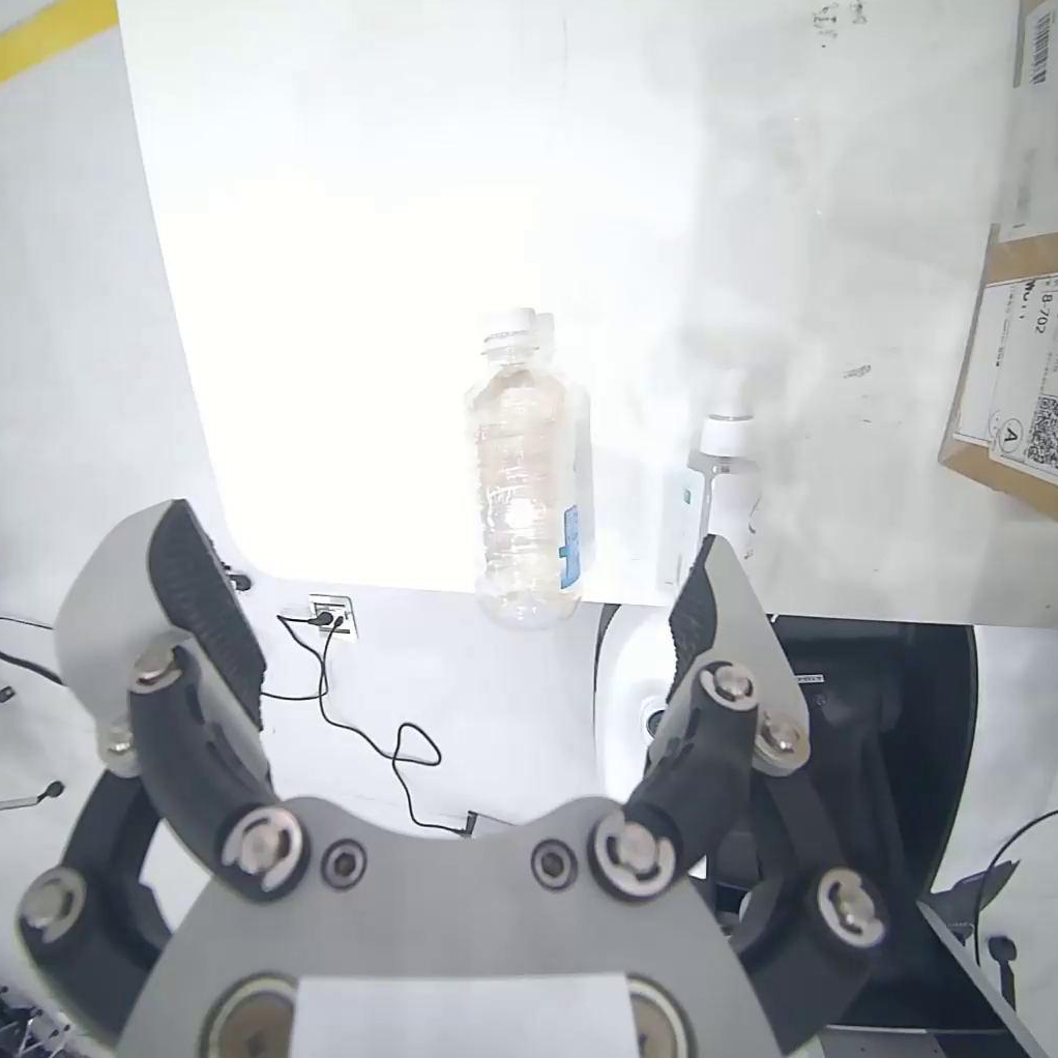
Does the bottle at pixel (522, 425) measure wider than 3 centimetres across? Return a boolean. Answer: True
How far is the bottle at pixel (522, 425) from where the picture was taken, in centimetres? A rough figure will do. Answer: 30 centimetres
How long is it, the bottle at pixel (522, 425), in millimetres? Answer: 176 millimetres
